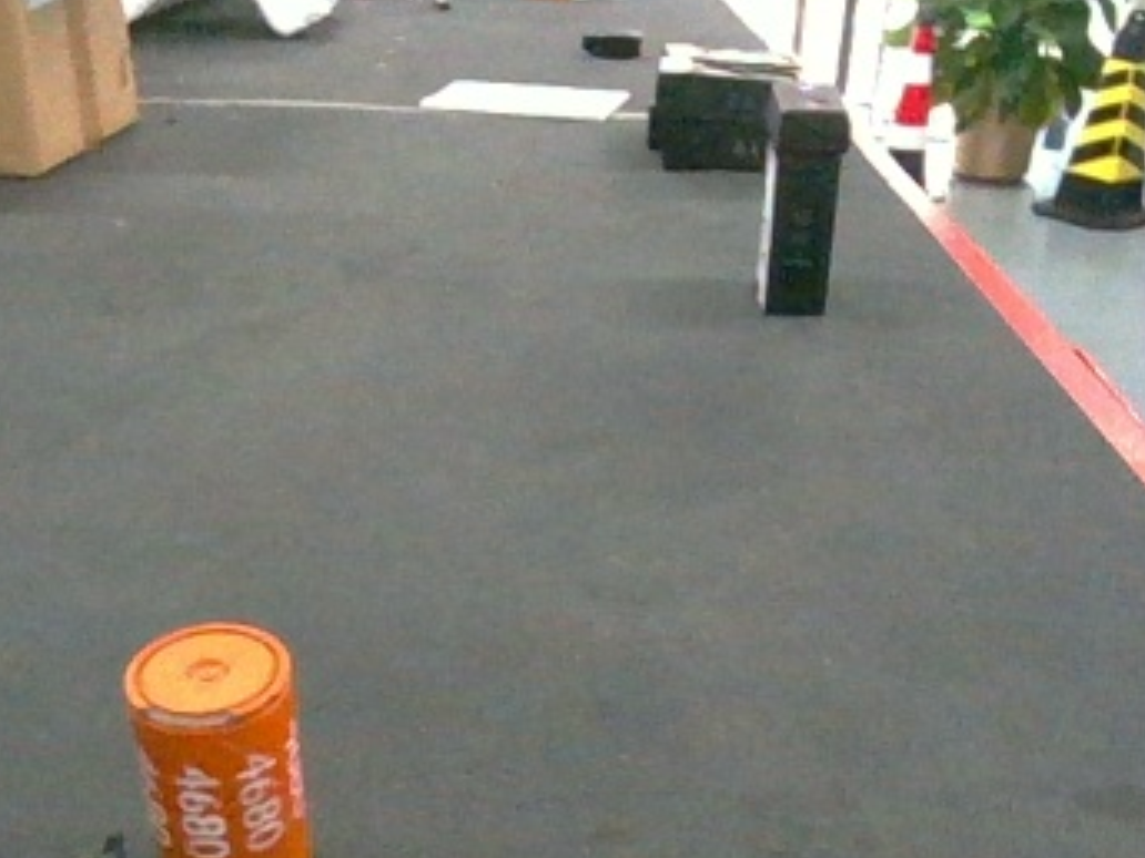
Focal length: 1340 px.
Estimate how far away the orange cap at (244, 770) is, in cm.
36.7
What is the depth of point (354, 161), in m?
1.246
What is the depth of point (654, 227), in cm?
107.1
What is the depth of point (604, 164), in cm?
126.4
